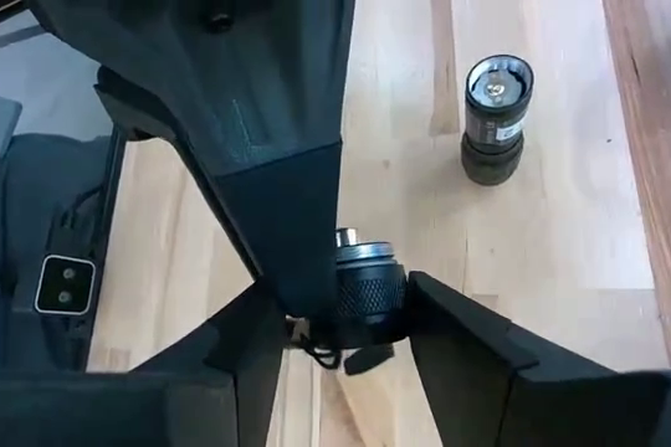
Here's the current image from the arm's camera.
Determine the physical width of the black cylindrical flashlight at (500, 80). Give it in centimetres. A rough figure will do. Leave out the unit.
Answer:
3
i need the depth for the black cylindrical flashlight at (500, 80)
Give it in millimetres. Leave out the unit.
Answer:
183
